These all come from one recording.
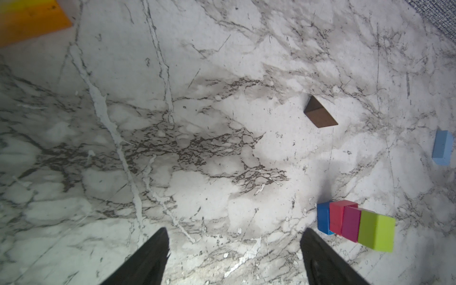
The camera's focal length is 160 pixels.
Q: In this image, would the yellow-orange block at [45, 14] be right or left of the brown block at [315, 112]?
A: Left
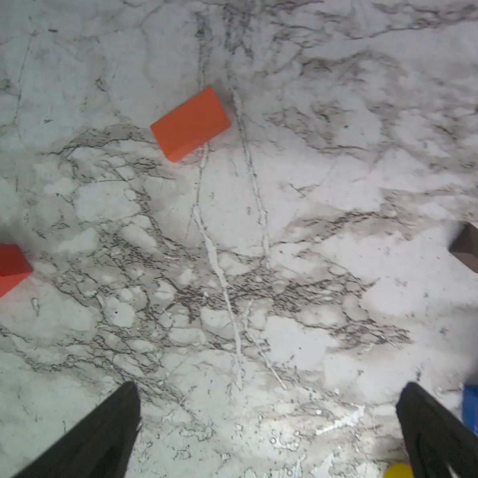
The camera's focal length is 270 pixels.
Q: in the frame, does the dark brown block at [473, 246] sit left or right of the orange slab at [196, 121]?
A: Right
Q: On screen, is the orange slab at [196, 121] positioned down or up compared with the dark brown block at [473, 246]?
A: Up
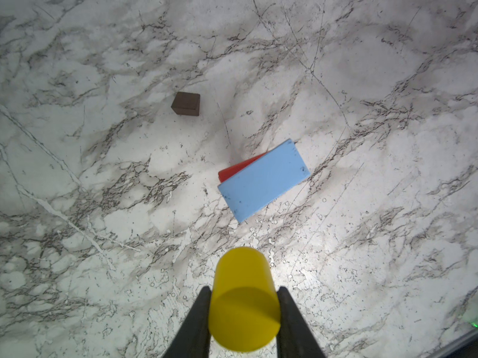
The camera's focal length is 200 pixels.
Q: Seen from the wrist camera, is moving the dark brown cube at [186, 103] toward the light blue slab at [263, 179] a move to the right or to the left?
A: Right
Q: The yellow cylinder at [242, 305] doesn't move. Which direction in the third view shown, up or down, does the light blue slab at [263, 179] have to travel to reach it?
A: Down
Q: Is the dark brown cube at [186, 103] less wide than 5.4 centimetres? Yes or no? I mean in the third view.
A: Yes
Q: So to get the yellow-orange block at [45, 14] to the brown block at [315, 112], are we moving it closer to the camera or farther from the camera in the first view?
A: Farther
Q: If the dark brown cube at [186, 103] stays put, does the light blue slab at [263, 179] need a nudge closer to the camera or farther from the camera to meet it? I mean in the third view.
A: Farther
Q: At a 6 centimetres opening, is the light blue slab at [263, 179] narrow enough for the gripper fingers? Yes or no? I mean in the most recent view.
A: Yes
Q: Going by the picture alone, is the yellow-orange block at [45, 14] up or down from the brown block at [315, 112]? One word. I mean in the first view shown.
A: Up
